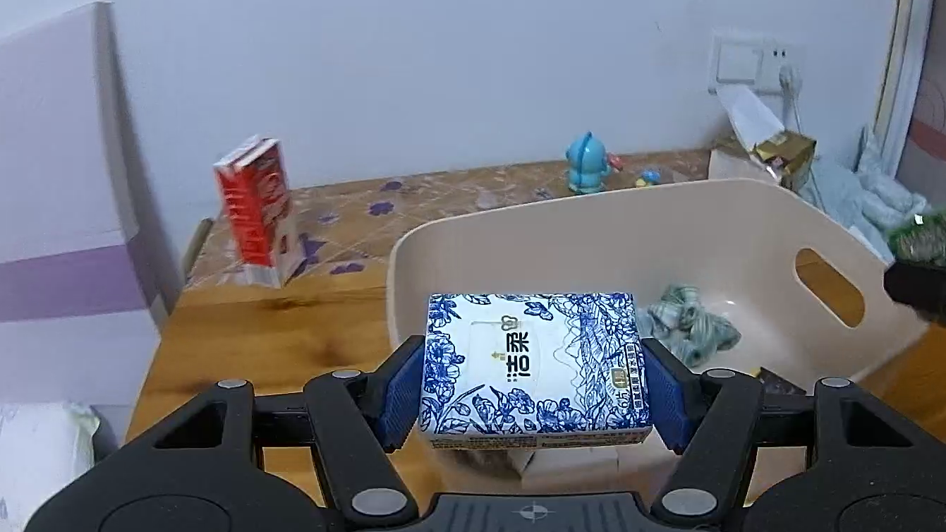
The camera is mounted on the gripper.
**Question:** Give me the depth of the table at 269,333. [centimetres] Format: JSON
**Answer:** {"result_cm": 39.6}

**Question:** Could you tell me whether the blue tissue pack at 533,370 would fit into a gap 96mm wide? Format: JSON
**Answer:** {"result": true}

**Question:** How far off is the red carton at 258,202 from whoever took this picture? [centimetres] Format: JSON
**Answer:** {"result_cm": 40.2}

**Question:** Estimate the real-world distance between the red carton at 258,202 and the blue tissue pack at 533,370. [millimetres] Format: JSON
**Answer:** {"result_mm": 363}

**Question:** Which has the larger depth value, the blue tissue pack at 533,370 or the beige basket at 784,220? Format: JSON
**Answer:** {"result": "beige basket"}

